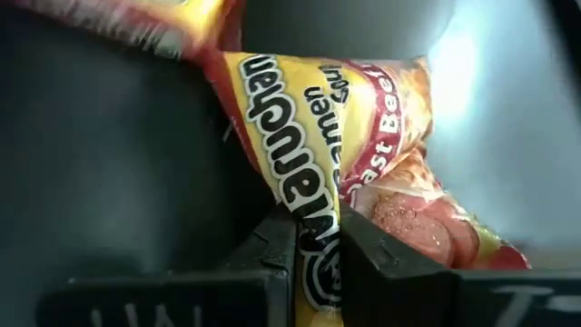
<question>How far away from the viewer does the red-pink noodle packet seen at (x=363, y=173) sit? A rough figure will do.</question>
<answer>About 0.11 m</answer>
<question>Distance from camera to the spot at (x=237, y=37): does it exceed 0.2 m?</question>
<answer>No</answer>
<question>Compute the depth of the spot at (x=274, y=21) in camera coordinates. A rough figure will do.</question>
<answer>About 0.17 m</answer>
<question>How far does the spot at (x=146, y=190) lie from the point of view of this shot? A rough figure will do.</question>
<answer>About 0.13 m</answer>
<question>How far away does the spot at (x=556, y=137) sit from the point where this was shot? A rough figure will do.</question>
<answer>About 0.23 m</answer>
